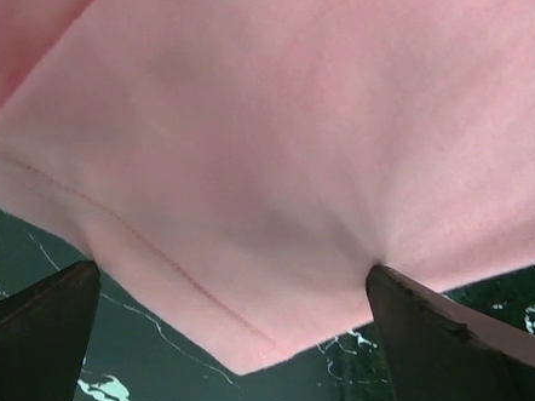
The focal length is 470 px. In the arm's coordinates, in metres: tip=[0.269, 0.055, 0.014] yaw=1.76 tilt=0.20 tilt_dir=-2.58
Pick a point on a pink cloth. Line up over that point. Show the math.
Pink cloth: at (253, 112)
Going straight down, the gripper lands at: (234, 277)
Error right in the image ≈ 0.004 m
Error up in the image ≈ 0.059 m
Image right, in the arm's axes = (cos(yaw), sin(yaw)) = (cos(1.76), sin(1.76)) = (-0.188, 0.982)
Image up, in the arm's axes = (-sin(yaw), cos(yaw)) = (-0.982, -0.188)
Move = error right × image right + error up × image up = 0.004 × (-0.188, 0.982) + 0.059 × (-0.982, -0.188) = (-0.059, -0.007) m
New position = tip + move = (0.269, 0.055) + (-0.059, -0.007) = (0.210, 0.048) m
Distance to move = √((-0.059)² + (-0.007)²) = 0.059 m
Lined up already (within 0.02 m)? 0.059 ≥ 0.02, so no
